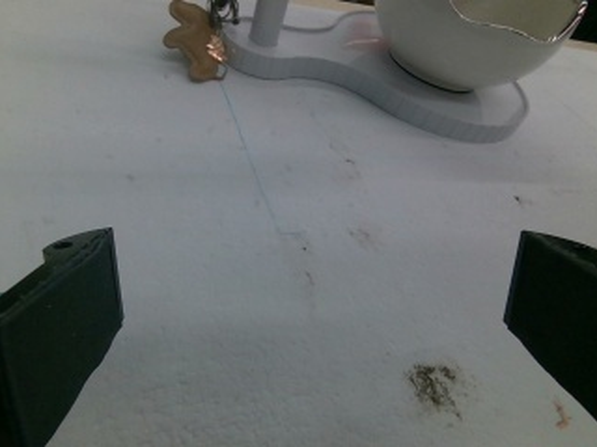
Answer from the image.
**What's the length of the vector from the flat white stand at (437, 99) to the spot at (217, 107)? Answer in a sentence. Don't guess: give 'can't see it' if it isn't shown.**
The 3D distance between the flat white stand at (437, 99) and the spot at (217, 107) comes to 159 mm.

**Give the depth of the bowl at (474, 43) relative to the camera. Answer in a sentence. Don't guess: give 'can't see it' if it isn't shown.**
The estimated depth of the bowl at (474, 43) from the camera is 259 mm.

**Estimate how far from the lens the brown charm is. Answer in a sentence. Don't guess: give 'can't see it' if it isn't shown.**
The camera sees the brown charm at a depth of 249 mm.

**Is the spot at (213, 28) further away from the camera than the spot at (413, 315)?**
Yes

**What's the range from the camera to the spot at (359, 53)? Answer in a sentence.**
Seen from the camera, the spot at (359, 53) lies at a depth of 305 mm.

